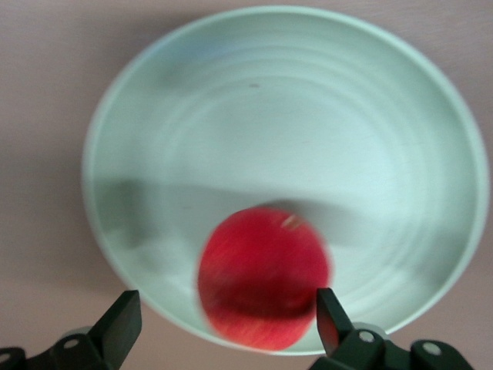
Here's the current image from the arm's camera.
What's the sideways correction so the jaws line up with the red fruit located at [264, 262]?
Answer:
It comes to 0.019 m right.
